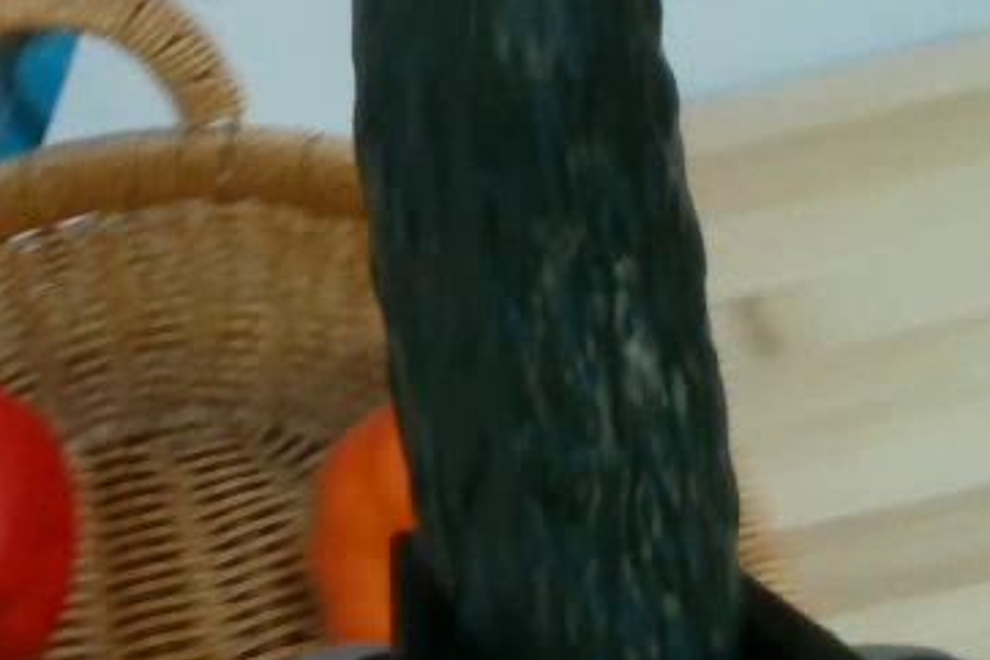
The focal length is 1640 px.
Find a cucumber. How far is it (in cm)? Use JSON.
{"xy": [541, 265], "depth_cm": 14.3}
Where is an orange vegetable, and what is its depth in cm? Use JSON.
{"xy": [364, 511], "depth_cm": 36.5}
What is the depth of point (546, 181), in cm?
14.2
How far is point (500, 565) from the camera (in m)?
0.15
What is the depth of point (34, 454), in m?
0.39
